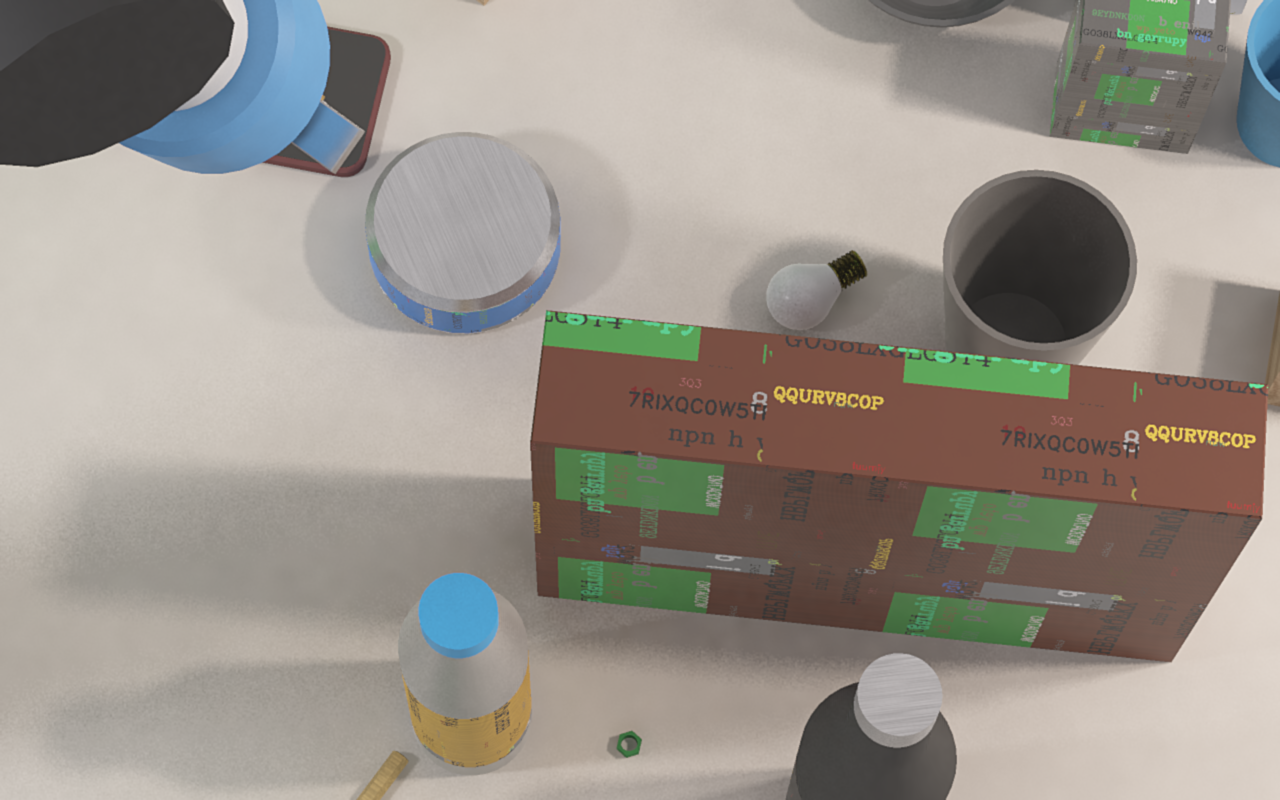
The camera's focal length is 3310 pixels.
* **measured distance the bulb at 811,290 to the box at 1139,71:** 0.17 m
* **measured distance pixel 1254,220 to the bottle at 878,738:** 0.41 m
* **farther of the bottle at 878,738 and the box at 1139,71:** the box
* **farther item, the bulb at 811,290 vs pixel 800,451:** the bulb at 811,290
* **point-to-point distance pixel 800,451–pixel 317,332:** 0.31 m
